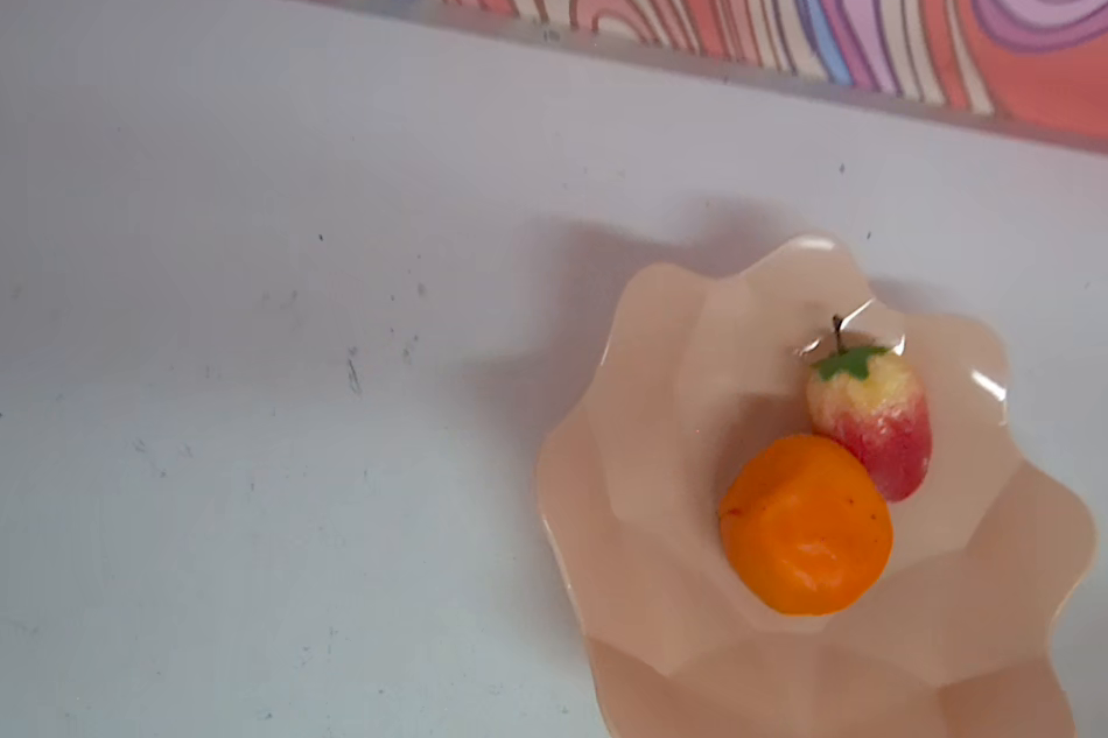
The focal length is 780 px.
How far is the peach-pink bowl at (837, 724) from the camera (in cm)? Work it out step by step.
True span: about 23.9 cm
Edge pixels: (567, 416), (1056, 674)
Span in pixels = sqrt((1056 - 567)^2 + (674 - 416)^2) = 553 px
Depth = focal length * true span / span in pixels = 780 * 23.9 / 553 = 33.7 cm
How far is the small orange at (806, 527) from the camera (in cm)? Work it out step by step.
True span: about 7.0 cm
Edge pixels: (750, 460), (861, 594)
Span in pixels = sqrt((861 - 750)^2 + (594 - 460)^2) = 174 px
Depth = focal length * true span / span in pixels = 780 * 7.0 / 174 = 31.4 cm
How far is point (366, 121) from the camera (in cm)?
41.6
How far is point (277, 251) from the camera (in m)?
0.375
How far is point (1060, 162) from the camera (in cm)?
57.2
